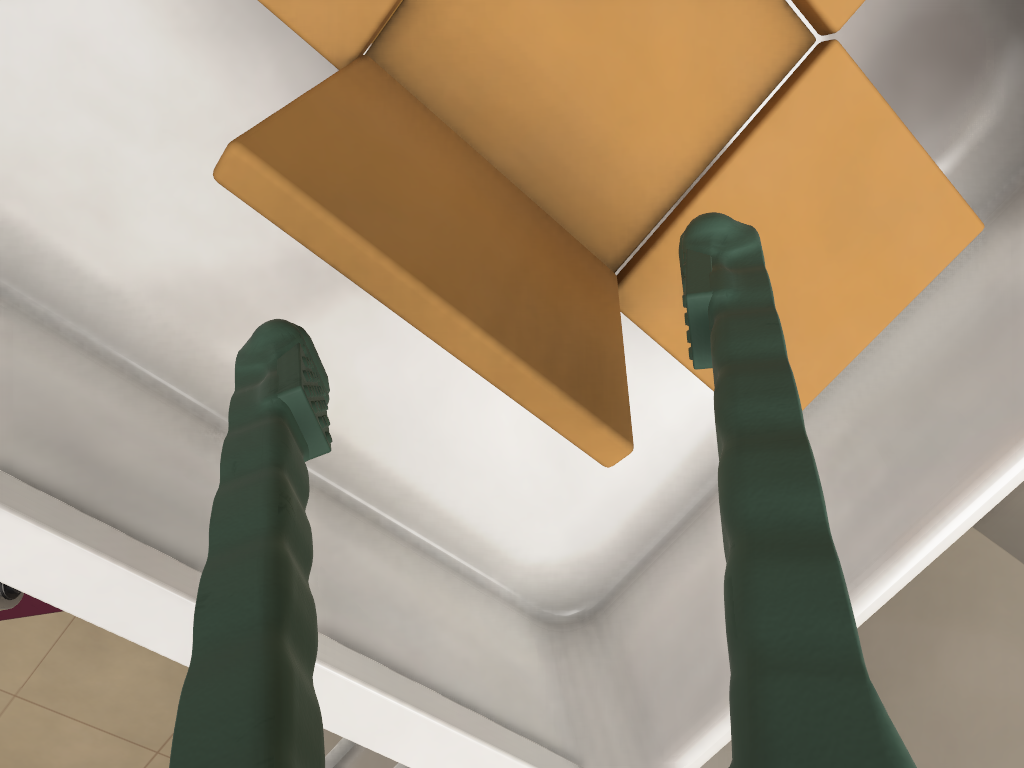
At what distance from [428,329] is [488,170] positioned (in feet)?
0.28

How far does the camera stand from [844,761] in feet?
0.17

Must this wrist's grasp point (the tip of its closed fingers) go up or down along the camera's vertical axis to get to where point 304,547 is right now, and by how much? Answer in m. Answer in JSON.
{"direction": "down", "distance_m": 0.047}

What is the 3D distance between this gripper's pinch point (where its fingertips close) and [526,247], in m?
0.03

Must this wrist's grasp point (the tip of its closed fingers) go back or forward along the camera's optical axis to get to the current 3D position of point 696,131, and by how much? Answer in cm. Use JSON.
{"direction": "forward", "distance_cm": 4.9}

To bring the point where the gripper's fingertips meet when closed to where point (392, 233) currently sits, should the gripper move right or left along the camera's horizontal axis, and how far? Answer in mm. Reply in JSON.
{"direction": "left", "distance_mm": 22}

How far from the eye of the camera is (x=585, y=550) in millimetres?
416

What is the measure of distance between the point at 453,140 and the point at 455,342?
0.09 m

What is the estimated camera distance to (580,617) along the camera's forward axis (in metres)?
0.43

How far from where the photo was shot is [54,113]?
28.9 centimetres

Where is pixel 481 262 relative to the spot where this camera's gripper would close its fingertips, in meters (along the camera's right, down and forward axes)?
(-0.003, -0.010, -0.011)

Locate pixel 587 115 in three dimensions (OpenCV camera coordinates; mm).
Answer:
(25, -89, 215)

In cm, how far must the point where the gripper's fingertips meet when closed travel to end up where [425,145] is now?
5.3

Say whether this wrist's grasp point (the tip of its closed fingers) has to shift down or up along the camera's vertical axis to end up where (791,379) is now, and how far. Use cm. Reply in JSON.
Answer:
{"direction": "down", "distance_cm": 1.9}

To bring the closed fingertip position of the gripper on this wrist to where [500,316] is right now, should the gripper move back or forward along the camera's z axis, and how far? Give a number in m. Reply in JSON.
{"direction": "back", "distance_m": 0.022}

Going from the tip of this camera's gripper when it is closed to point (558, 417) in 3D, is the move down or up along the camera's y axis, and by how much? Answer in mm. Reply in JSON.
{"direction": "down", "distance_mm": 28}

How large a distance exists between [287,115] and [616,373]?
0.334ft

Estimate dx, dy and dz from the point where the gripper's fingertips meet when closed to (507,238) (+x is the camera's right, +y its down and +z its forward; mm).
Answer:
(3, -21, 10)

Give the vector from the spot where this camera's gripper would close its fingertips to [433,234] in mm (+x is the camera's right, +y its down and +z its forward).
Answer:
(-14, -15, -19)

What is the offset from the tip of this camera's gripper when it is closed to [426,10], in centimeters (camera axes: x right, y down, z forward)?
(-2.2, -9.4, 2.5)
